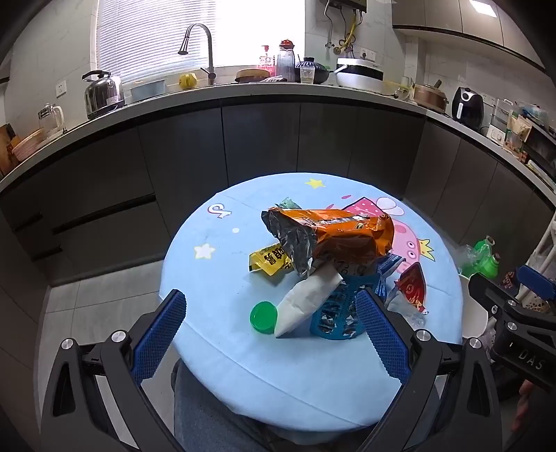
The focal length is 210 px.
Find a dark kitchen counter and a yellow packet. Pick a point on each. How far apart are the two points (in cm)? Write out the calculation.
Dark kitchen counter: pixel (278, 94), depth ~ 74.3 cm
Yellow packet: pixel (269, 261), depth ~ 30.7 cm
Offset across the image ~ 61.2 cm
Depth offset = 74.3 - 30.7 = 43.6 cm
Straight-line distance = sqrt(offset across the image**2 + depth offset**2) = sqrt(61.2**2 + 43.6**2) = 75.1 cm
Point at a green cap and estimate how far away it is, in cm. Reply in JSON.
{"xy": [263, 317], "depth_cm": 25.6}
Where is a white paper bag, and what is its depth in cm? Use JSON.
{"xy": [306, 296], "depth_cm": 22.0}
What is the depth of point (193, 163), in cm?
81.5
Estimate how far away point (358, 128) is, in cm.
97.8
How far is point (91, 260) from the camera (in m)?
0.873
